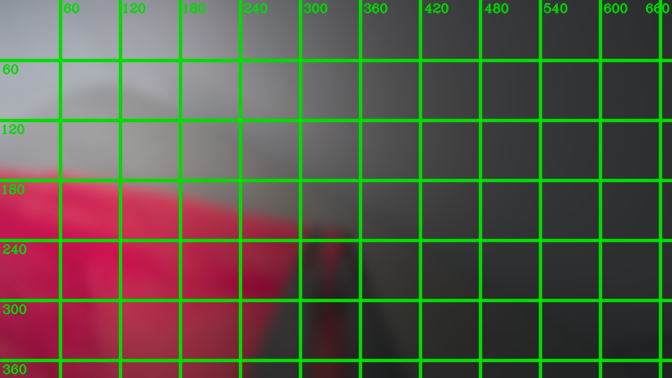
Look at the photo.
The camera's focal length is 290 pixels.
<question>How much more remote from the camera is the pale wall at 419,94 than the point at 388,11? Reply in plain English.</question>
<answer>51 millimetres farther.</answer>
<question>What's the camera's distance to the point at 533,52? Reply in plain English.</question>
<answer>I'd say 237 millimetres.</answer>
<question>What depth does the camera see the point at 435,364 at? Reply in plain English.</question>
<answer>Somewhere near 255 millimetres.</answer>
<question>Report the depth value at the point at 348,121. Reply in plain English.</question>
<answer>About 388 millimetres.</answer>
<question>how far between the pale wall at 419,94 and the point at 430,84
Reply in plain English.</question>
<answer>About 17 millimetres, straight-line.</answer>
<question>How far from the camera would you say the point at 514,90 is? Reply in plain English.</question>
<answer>Somewhere near 267 millimetres.</answer>
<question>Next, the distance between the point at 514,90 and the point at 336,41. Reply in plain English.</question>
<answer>I'd say 185 millimetres.</answer>
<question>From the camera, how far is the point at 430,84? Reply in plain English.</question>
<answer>Approximately 300 millimetres.</answer>
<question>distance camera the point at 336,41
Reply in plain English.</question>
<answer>About 311 millimetres.</answer>
